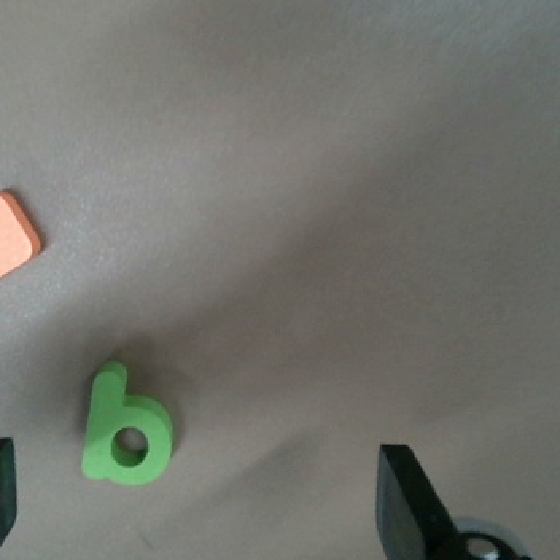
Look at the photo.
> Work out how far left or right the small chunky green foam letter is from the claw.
2.3 centimetres to the left
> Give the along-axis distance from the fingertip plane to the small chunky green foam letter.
approx. 0.8 centimetres
